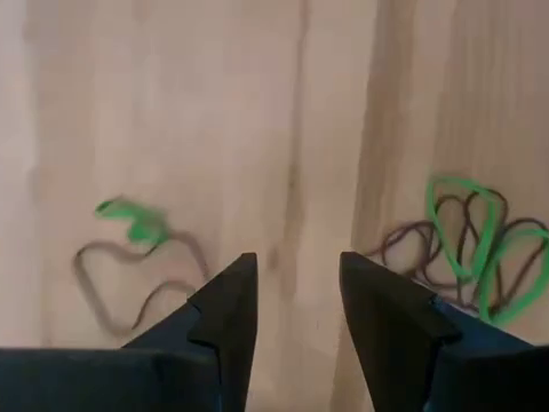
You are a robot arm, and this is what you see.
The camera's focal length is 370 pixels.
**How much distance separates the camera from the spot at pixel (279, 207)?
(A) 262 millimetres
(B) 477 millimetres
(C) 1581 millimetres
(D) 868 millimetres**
A

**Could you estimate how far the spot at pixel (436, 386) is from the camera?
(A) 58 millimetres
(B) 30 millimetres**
A

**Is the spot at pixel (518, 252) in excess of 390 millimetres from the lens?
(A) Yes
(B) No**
B

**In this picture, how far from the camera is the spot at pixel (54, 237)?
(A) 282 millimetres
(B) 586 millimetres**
A

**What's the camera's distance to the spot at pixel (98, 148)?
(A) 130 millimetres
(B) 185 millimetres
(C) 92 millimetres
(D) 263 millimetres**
D

